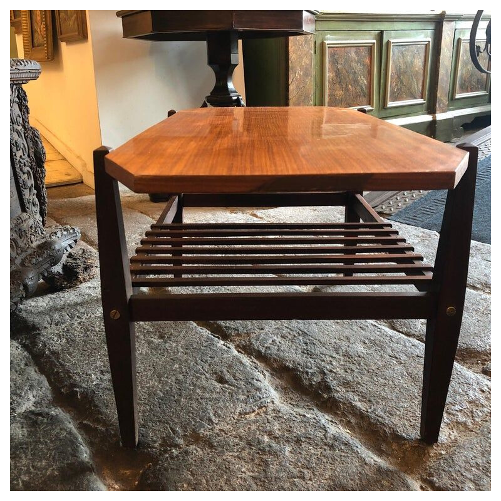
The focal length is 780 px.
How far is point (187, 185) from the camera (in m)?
0.872
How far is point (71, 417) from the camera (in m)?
1.120
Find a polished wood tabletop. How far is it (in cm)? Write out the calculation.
Location: (283, 154)
Opposite edges: (110, 154), (466, 154)
Size in pixels = 466 - 110 = 356 px
Real size ~ 43.7 cm
Distance = focal length * real size / size in pixels = 780 * 43.7 / 356 = 95.7 cm
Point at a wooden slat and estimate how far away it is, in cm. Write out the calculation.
Location: (284, 305)
Opposite edges: (129, 305), (434, 305)
Size in pixels = 434 - 129 = 305 px
Real size ~ 39.5 cm
Distance = focal length * real size / size in pixels = 780 * 39.5 / 305 = 101.0 cm
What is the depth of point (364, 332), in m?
1.341
